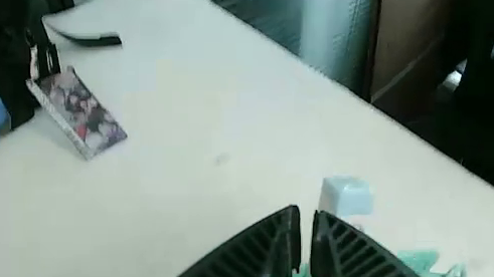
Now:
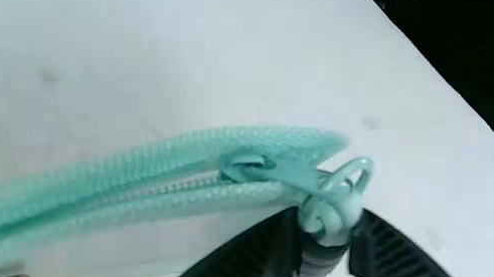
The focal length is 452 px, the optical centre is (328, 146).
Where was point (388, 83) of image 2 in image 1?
[481, 223]
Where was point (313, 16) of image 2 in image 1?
[404, 181]
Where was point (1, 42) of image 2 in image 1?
[191, 249]
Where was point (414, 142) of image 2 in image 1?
out of view
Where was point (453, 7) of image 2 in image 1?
out of view
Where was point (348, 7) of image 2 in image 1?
[431, 167]
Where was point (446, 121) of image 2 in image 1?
out of view
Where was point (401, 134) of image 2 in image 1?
out of view
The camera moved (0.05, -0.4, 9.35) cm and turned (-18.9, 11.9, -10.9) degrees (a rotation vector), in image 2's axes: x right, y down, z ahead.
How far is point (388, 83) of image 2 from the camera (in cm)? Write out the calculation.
In image 1: (481, 223)
Lens distortion: small
Without the rotation = (481, 223) rotated by (18.9, -11.9, 10.9) degrees = (378, 90)
Shift in x = 378 − 388 = -10 px
Pixels from centre = 378 − 328 = 50 px
Depth = (focal length × move right − pixels from centre × move ahead) / shift = (452 × 0.05 − 50 × 9.35) / (-10) = (22.6 − 467.5) / (-10) = -444.9 / (-10) = 44.5 cm
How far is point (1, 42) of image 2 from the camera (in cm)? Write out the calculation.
In image 1: (191, 249)
Lens distortion: small
Without the rotation = (191, 249) rotated by (18.9, -11.9, 10.9) degrees = (78, 61)
Shift in x = 78 − 1 = 77 px
Pixels from centre = 78 − 328 = -250 px
Depth = (focal length × move right − pixels from centre × move ahead) / shift = (452 × 0.05 − (-250) × 9.35) / 77 = (22.6 − (-2337.5)) / 77 = 2360.1 / 77 = 30.7 cm
